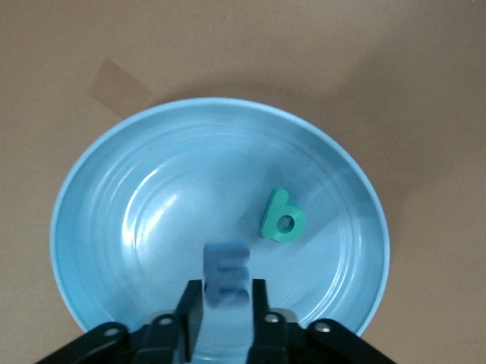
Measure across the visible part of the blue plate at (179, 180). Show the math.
Actual size ~ 18.2 cm
Edge pixels: (53, 212), (384, 217)
Size in the image = sqrt((384 - 53)**2 + (217 - 212)**2) = 331 px
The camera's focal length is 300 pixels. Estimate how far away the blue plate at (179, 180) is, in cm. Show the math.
Distance from the camera = focal length * actual size / size in the image = 300 * 18.2 / 331 = 16.5 cm
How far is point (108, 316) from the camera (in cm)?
19.3
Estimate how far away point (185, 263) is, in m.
0.195
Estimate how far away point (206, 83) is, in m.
0.165
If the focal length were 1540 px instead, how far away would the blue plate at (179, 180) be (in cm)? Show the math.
Distance from the camera = focal length * actual size / size in the image = 1540 * 18.2 / 331 = 84.7 cm
